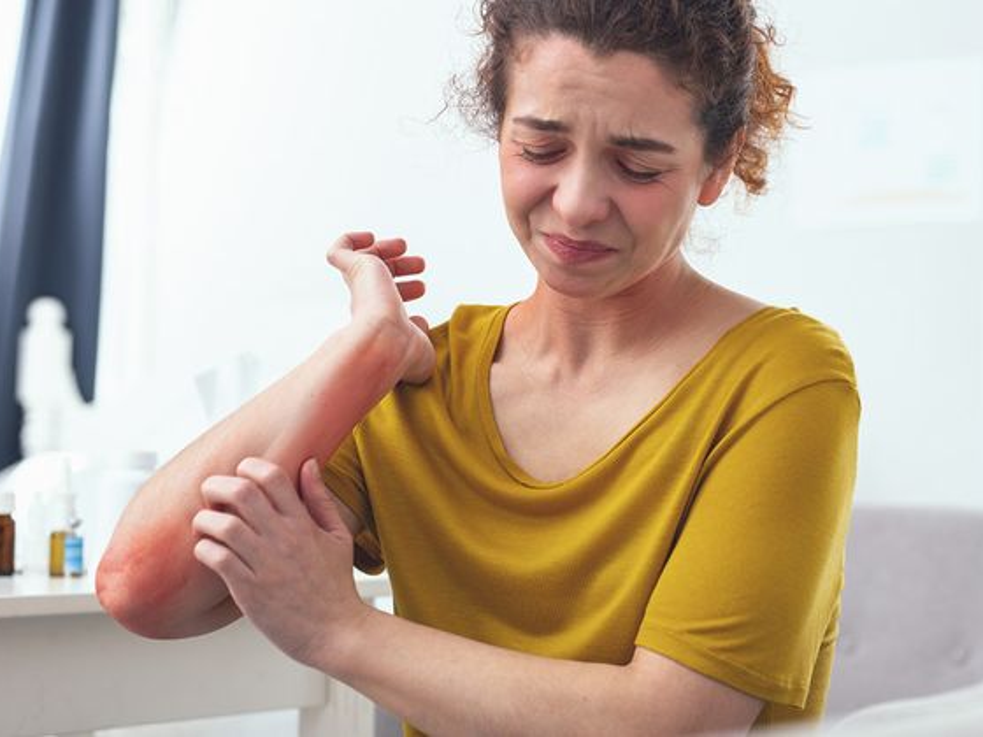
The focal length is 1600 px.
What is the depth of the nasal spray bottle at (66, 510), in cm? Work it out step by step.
Edges: (67, 457), (66, 577)
Actual size ≈ 13.9 cm
Size in pixels = √((67 - 66)² + (577 - 457)²) = 120 px
Distance from the camera = focal length × actual size / size in pixels = 1600 × 13.9 / 120 = 185.3 cm
